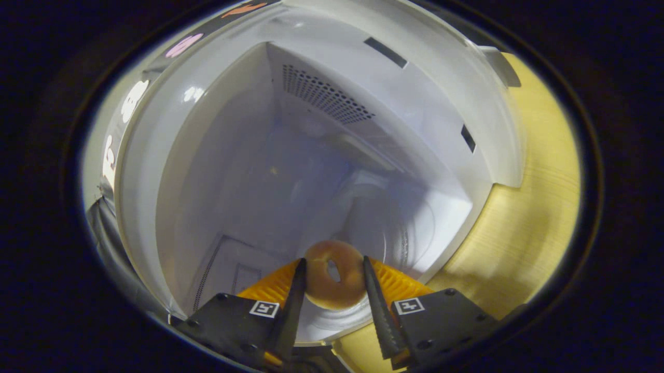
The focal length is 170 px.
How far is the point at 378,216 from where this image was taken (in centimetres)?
18.7

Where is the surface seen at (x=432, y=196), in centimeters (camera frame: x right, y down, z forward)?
(9.5, 0.7, 14.0)

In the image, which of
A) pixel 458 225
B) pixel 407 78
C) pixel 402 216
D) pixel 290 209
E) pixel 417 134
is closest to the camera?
pixel 407 78

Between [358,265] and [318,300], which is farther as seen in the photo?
[358,265]

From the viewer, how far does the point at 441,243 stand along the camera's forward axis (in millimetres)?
109

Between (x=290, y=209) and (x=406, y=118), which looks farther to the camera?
(x=290, y=209)

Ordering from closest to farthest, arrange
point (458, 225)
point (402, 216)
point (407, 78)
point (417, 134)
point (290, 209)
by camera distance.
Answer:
point (407, 78) → point (417, 134) → point (458, 225) → point (402, 216) → point (290, 209)

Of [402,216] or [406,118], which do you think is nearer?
[406,118]

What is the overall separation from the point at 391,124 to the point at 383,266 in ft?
0.38

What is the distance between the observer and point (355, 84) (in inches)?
2.59

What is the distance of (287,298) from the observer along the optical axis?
0.07 m

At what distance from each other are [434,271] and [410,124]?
140 millimetres

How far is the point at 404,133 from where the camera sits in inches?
3.48

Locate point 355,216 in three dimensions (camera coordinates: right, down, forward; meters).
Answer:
(0.029, 0.040, 0.218)

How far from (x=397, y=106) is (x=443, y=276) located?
177 millimetres

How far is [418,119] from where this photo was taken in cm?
7.5

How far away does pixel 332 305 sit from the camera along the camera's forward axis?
0.311 feet

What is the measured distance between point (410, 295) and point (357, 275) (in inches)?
2.03

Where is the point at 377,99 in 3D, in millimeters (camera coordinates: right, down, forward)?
(22, -51, 70)

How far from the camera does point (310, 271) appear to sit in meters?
0.12

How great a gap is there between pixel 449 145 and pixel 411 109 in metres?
0.04

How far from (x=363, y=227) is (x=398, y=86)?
172mm

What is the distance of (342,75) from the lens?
63 mm
